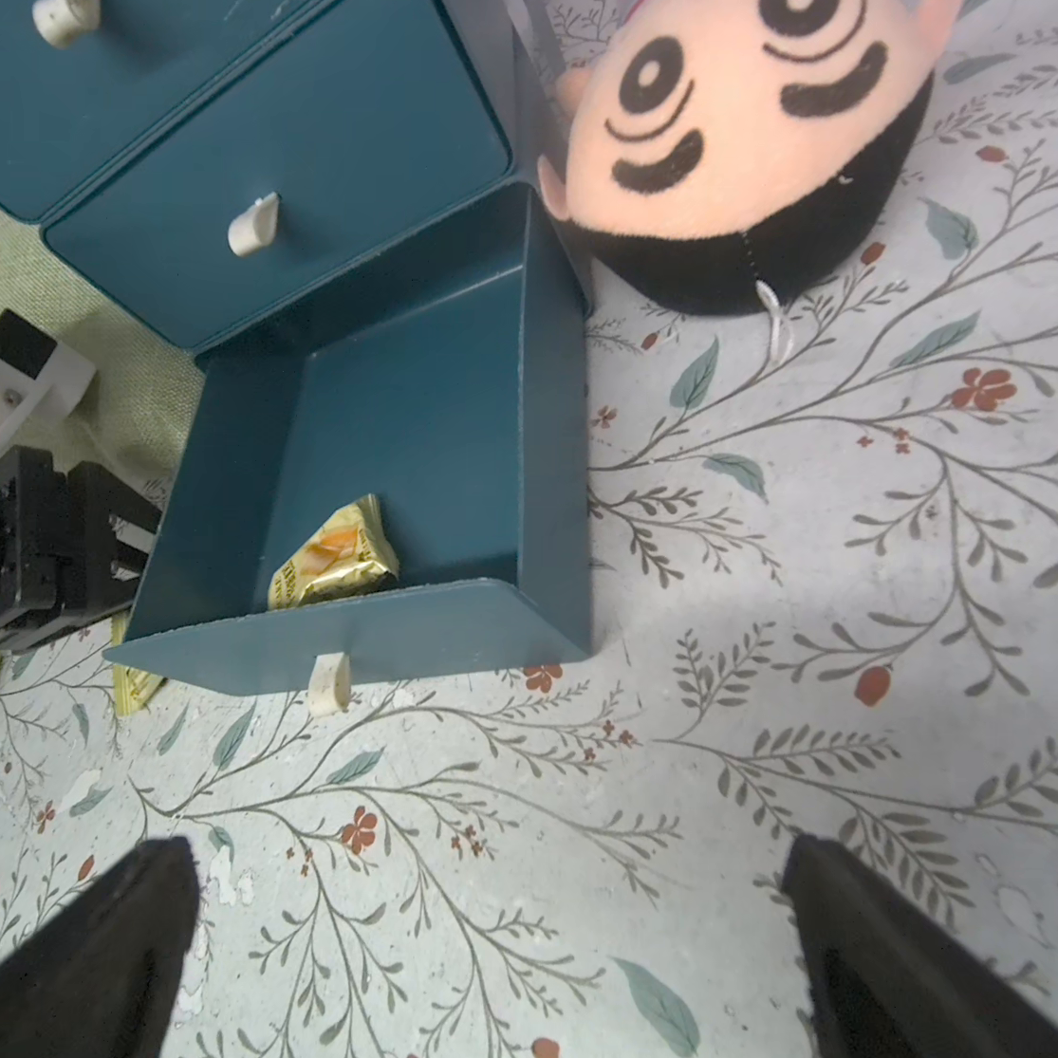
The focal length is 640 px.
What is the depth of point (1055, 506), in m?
0.175
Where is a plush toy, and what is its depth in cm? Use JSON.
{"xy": [746, 107], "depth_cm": 18.9}
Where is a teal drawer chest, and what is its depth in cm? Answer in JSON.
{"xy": [335, 91], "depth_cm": 21.3}
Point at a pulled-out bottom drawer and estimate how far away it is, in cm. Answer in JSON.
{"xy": [404, 388], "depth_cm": 33.5}
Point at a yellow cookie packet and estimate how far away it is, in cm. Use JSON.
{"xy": [341, 562], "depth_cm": 26.9}
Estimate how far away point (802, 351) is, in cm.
23.6
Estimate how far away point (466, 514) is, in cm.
27.8
